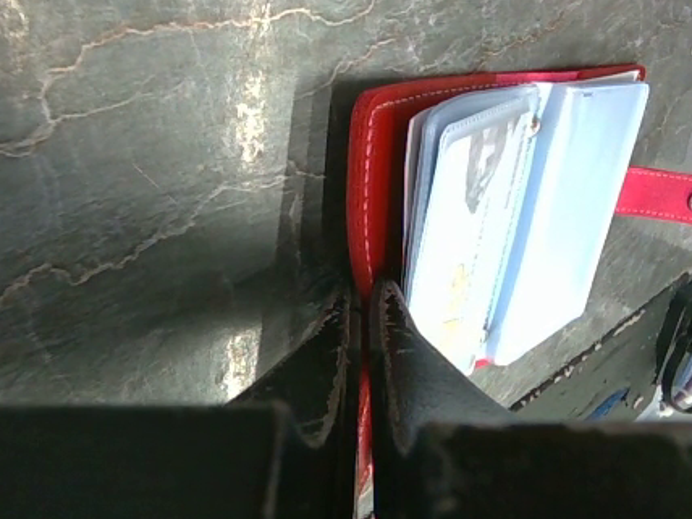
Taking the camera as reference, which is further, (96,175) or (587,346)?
(587,346)

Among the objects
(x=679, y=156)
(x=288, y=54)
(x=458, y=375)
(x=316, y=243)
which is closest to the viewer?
(x=458, y=375)

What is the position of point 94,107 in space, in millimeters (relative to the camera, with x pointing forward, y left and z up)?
(95, 38, 23)

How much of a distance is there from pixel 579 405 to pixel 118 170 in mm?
312

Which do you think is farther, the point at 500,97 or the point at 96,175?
the point at 500,97

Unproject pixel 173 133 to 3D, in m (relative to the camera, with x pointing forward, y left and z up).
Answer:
(0.106, 0.029, 0.021)

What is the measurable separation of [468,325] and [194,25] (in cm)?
11.7

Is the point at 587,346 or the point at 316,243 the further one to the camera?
the point at 587,346

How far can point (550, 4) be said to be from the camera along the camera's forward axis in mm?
170

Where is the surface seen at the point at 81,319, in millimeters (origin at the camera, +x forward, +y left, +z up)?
(109, 44, -10)

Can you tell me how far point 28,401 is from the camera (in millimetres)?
108

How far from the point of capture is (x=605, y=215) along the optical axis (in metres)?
0.232

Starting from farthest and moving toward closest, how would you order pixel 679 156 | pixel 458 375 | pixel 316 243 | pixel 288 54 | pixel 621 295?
pixel 621 295 → pixel 679 156 → pixel 316 243 → pixel 288 54 → pixel 458 375

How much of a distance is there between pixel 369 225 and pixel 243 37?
0.159 feet

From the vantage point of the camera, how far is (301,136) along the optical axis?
4.97 inches

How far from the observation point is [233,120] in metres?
0.113

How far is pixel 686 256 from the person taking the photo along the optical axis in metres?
0.401

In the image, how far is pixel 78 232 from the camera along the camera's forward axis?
10.2 centimetres

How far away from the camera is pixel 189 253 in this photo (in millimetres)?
119

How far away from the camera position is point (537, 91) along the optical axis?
168 mm

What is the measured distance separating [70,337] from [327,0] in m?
0.075

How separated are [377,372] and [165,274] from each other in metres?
0.045
